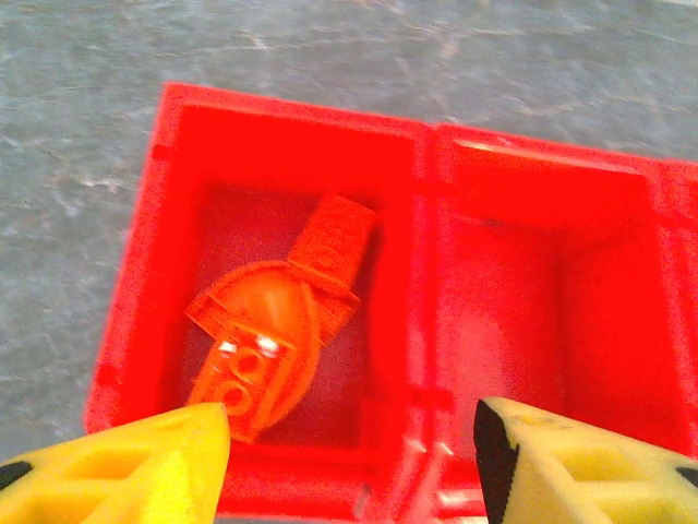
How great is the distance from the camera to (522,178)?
21.9cm

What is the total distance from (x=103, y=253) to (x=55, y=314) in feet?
0.13

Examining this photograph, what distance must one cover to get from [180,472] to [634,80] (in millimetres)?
409

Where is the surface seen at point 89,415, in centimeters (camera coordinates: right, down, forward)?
(-8.7, 5.2, 14.6)

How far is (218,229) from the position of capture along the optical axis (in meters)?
0.25

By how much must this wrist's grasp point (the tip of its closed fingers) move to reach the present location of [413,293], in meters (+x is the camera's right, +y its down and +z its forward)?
(0.027, -0.023, 0.080)

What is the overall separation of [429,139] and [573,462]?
15.4 centimetres

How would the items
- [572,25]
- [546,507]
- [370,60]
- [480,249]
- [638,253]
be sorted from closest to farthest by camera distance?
[546,507], [638,253], [480,249], [370,60], [572,25]

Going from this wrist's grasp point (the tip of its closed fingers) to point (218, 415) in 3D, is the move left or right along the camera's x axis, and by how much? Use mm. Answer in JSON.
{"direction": "left", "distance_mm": 27}

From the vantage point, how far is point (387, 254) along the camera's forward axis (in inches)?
8.36

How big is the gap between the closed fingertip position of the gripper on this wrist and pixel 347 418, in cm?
14.2

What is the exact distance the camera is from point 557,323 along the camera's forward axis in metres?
0.26

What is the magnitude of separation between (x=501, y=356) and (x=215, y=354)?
0.16 meters

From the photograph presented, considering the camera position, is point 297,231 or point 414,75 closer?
point 297,231

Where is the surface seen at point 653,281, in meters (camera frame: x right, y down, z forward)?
(0.146, 0.008, 0.199)

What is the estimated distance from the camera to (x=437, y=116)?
297 millimetres

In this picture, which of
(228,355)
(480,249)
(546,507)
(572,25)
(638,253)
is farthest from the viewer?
(572,25)

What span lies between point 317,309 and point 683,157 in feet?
1.00

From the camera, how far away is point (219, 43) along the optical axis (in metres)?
0.29

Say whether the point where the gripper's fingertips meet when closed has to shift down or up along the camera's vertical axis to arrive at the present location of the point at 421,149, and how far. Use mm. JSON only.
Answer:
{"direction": "up", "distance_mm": 86}

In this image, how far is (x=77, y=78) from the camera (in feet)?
0.87

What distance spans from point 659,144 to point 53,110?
1.369 feet

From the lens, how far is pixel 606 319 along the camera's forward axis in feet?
0.74

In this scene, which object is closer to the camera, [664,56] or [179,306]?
[179,306]

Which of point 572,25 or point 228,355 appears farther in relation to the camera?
point 572,25

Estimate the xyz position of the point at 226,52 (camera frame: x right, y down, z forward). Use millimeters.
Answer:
(-79, -141, 286)

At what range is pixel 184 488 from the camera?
0.07 meters
